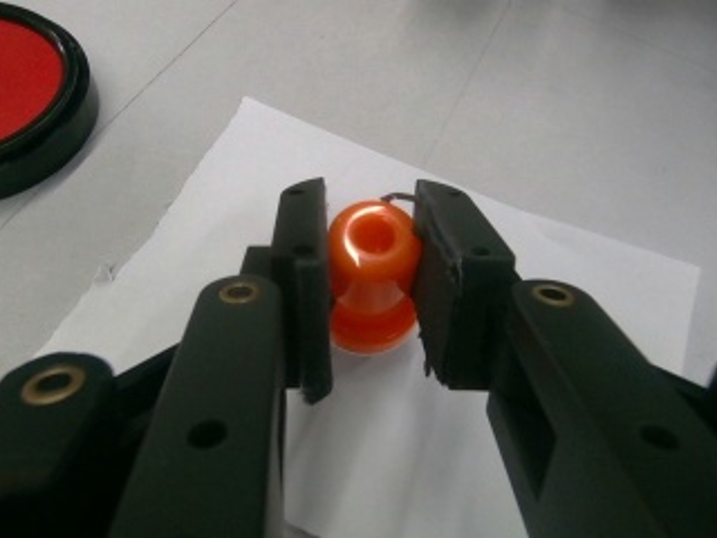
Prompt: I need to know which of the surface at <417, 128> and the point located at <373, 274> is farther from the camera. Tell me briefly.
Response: I'd go with the surface at <417, 128>.

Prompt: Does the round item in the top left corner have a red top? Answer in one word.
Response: Yes

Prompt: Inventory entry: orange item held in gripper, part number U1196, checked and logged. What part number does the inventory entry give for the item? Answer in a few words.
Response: U1196

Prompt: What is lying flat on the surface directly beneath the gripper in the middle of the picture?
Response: It is a sheet of white paper.

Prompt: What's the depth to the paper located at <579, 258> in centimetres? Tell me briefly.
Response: 14.8 cm from the camera.

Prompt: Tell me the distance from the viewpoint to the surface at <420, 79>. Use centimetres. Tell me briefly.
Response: About 17.5 cm from the camera.

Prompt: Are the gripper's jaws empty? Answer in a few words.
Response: No, they hold something orange.

